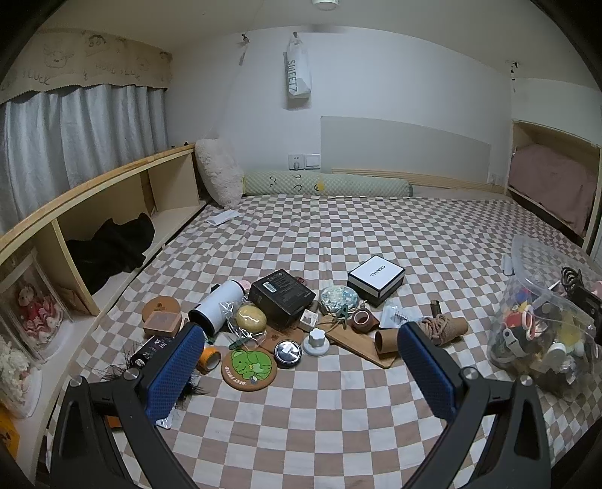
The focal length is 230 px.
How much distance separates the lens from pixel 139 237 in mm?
605

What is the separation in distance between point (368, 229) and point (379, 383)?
58.5cm

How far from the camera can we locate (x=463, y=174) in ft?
3.741

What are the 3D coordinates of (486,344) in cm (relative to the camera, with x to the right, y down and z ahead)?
(40.4, 18.6, 34.8)

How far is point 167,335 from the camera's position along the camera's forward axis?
379 mm

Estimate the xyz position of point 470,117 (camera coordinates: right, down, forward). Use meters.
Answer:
(1.068, -0.867, 0.928)

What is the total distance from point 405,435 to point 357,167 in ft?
4.023

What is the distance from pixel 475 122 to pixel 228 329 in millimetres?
1674

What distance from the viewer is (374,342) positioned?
0.398 metres

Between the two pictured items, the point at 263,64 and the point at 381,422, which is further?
the point at 263,64

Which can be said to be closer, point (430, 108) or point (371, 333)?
point (371, 333)

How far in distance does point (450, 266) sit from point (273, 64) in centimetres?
122.4

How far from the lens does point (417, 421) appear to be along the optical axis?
253 millimetres

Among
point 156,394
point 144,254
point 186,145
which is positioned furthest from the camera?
point 186,145

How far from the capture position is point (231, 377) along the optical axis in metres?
0.338

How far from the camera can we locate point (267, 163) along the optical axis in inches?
47.09

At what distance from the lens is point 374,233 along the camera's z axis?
782 mm
